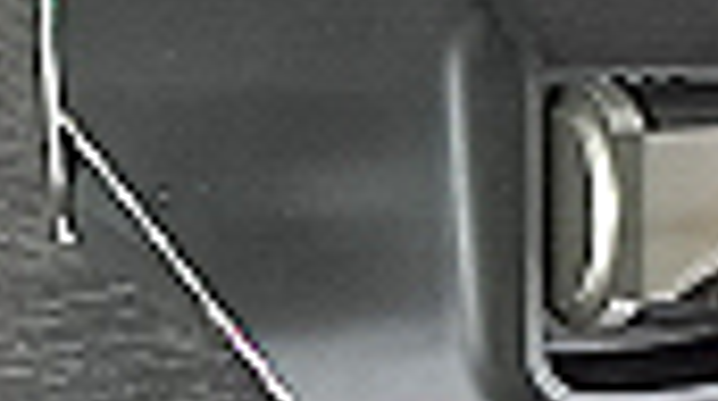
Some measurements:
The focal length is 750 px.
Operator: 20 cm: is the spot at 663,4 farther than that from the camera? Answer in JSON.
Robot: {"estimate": true}
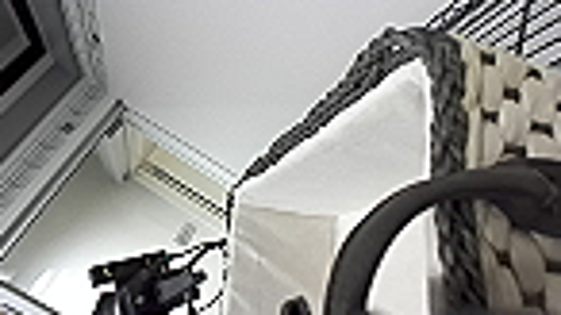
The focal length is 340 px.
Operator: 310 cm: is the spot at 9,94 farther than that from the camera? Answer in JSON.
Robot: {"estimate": false}
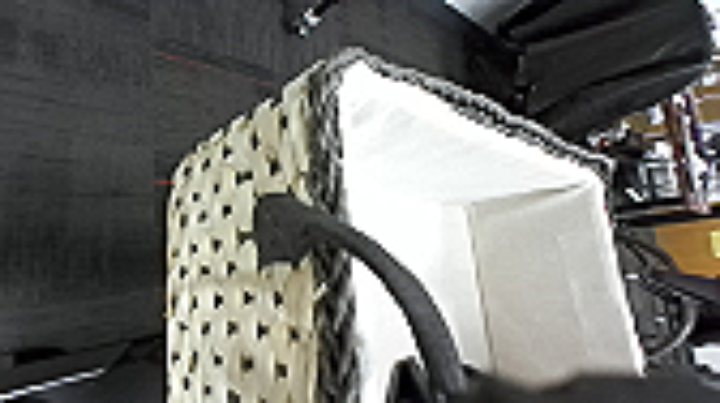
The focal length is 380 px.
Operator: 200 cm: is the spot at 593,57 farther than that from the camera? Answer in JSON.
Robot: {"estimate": false}
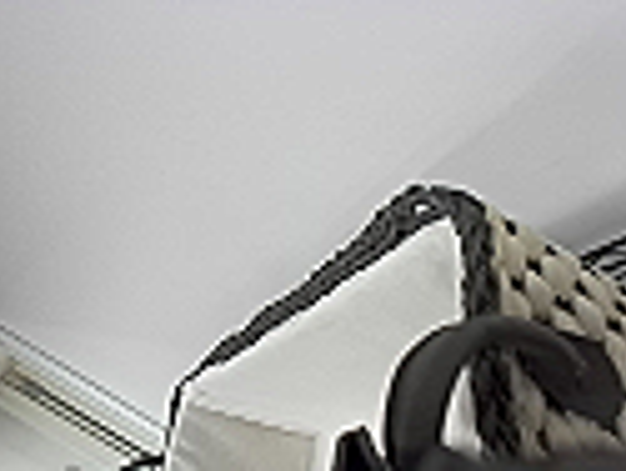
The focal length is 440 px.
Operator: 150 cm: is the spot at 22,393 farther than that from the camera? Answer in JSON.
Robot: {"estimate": true}
